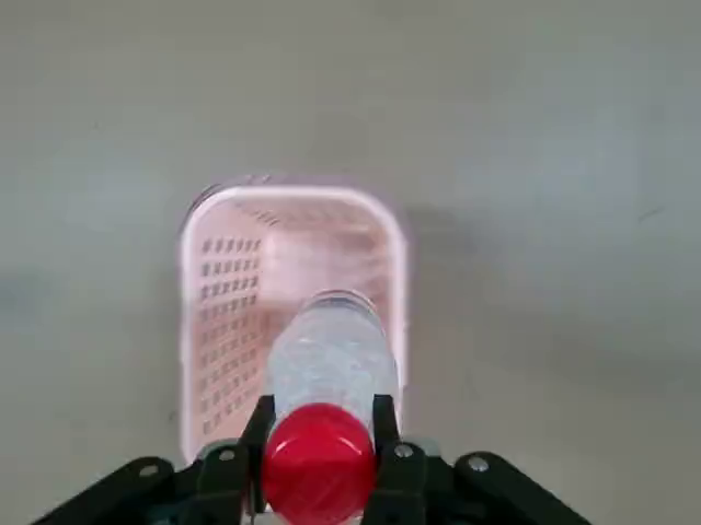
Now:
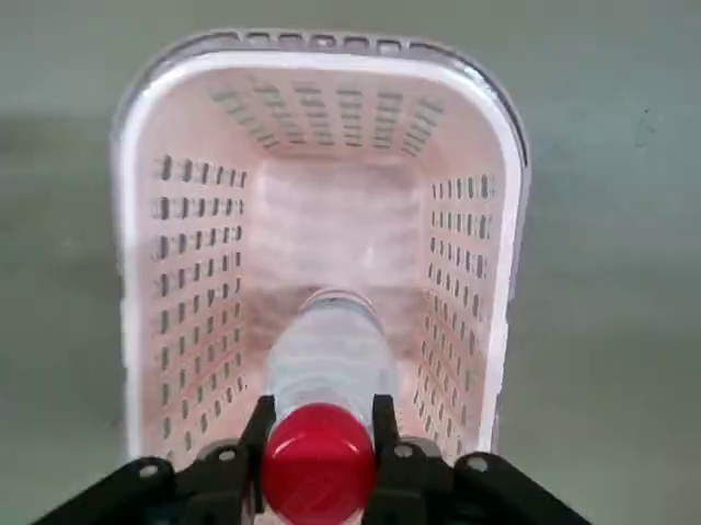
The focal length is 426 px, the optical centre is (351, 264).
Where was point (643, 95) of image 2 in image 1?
[548, 169]
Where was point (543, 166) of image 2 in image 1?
[480, 221]
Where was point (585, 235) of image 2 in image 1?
[515, 269]
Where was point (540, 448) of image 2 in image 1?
[494, 432]
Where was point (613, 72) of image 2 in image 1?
[525, 154]
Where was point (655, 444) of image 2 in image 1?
[584, 429]
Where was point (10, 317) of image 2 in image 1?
[114, 333]
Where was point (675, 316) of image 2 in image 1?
[589, 328]
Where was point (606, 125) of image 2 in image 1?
[523, 190]
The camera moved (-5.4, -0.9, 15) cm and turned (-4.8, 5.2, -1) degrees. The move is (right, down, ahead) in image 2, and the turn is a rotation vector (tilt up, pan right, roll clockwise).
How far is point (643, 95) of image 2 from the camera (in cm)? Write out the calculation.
In image 1: (548, 169)
Lens distortion: small
Without the rotation = (548, 169) rotated by (4.8, -5.2, 1) degrees = (508, 138)
Shift in x = 508 - 643 = -135 px
Pixels from centre = 508 - 351 = 157 px
Depth = (focal length · move right - pixels from centre · move ahead) / shift = (426 · (-5.4) - 157 · 15) / (-135) = (-2300.4 - 2355) / (-135) = -4655.4 / (-135) = 34.5 cm
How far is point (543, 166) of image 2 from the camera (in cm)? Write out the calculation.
In image 1: (480, 221)
Lens distortion: small
Without the rotation = (480, 221) rotated by (4.8, -5.2, 1) degrees = (441, 188)
Shift in x = 441 - 543 = -102 px
Pixels from centre = 441 - 351 = 90 px
Depth = (focal length · move right - pixels from centre · move ahead) / shift = (426 · (-5.4) - 90 · 15) / (-102) = (-2300.4 - 1350) / (-102) = -3650.4 / (-102) = 35.8 cm
